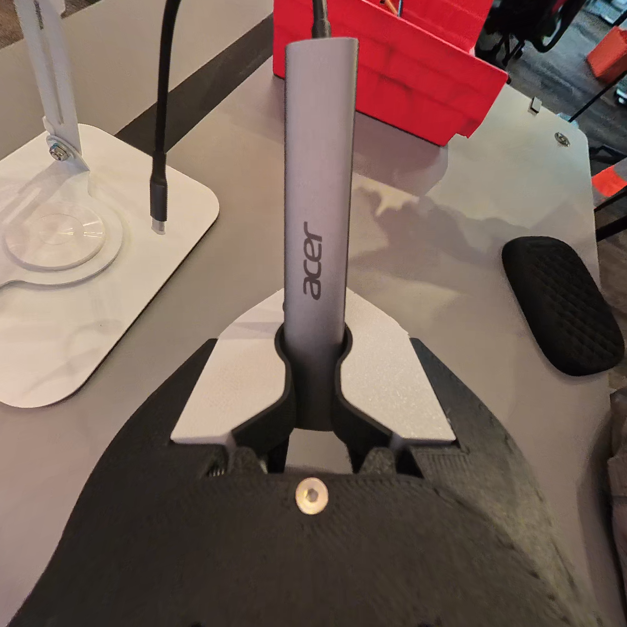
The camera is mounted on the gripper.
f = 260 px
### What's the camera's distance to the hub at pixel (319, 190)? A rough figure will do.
3 inches

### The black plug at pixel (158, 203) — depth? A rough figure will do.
6 inches

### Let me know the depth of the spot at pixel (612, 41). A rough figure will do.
110 inches

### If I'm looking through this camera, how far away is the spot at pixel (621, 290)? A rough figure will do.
66 inches

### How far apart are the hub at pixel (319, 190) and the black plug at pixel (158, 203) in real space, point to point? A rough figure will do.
5 inches

